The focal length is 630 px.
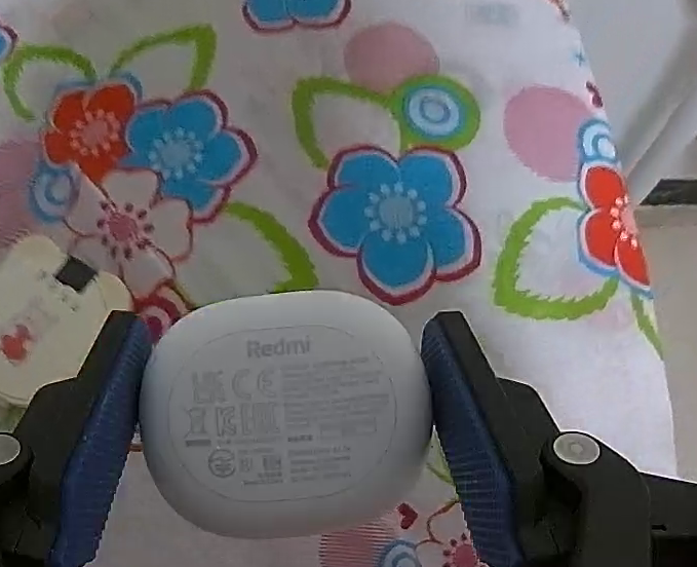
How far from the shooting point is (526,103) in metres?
0.330

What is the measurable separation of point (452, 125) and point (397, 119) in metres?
0.029

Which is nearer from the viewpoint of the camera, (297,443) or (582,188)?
(297,443)

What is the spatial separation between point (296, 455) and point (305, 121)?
24.2cm

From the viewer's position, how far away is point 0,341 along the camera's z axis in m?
0.252

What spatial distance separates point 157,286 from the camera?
275mm

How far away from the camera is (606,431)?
0.260 meters

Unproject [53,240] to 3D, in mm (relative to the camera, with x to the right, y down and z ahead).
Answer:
(-142, -17, 282)

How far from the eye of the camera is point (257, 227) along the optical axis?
291mm

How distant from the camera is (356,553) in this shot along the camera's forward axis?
0.778 ft

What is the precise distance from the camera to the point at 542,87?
1.102ft

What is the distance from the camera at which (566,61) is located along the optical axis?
0.346 m

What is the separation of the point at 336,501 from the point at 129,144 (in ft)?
0.839

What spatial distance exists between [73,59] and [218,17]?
0.298 ft

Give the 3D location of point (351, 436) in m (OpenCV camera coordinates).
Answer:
(0.001, 0.026, 0.104)

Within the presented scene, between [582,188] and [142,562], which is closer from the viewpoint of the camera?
[142,562]

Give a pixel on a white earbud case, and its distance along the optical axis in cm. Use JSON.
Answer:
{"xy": [286, 420], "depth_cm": 10.4}

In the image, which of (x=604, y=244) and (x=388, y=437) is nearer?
(x=388, y=437)
